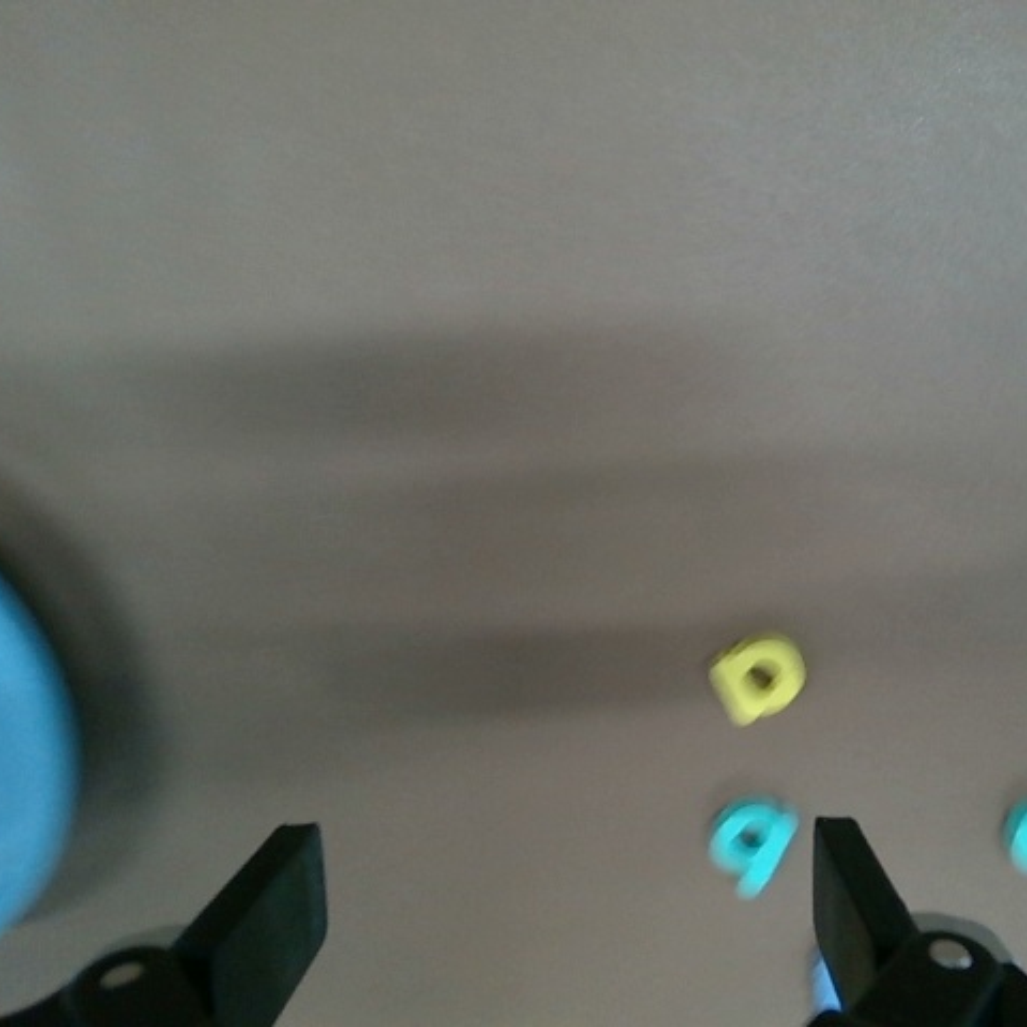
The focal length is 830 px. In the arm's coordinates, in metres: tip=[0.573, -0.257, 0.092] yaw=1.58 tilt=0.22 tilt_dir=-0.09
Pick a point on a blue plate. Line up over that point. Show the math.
Blue plate: pixel (3, 700)
Where the gripper would land: (599, 612)
Error right in the image ≈ -0.199 m
Error up in the image ≈ -0.027 m
Image right, in the arm's axes = (cos(yaw), sin(yaw)) = (cos(1.58), sin(1.58)) = (-0.009, 1.000)
Image up, in the arm's axes = (-sin(yaw), cos(yaw)) = (-1.000, -0.009)
Move = error right · image right + error up · image up = -0.199 · (-0.009, 1.000) + (-0.027) · (-1.000, -0.009) = (0.029, -0.199) m
Target = tip + move = (0.573, -0.257) + (0.029, -0.199) = (0.602, -0.456) m
Length of the move = √(0.029² + (-0.199)²) = 0.201 m
Lined up to begin with (within 0.02 m)? 0.201 ≥ 0.02, so no
